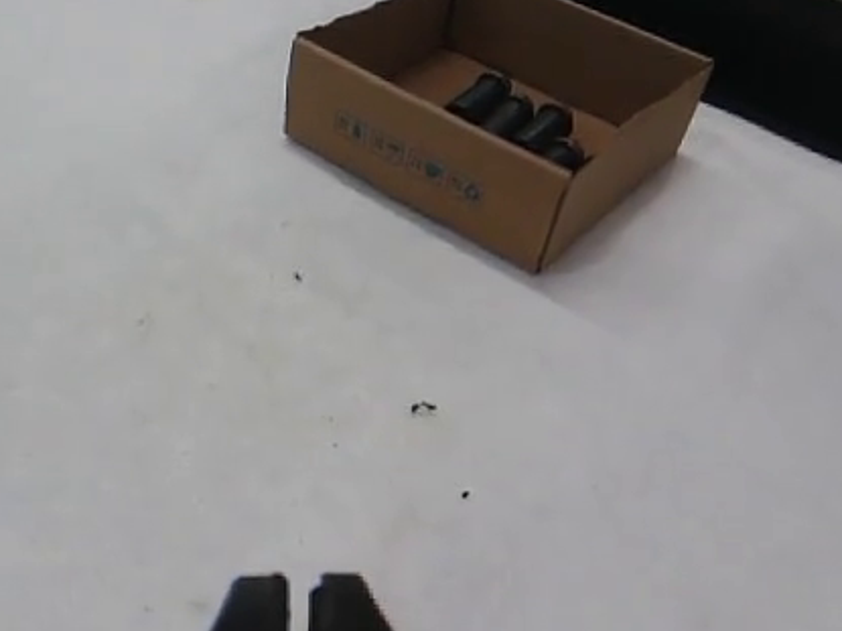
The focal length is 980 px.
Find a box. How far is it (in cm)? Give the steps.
Pixel: (414, 149)
Endpoints: (303, 33), (651, 178)
Span in the image = sqrt((651 - 303)^2 + (178 - 33)^2) = 377 px
Physical span ≈ 18.7 cm
Distance from the camera = focal length * physical span / span in the image = 980 * 18.7 / 377 = 48.6 cm
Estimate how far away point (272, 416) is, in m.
0.366
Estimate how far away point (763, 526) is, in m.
0.352
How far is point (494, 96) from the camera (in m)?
0.499
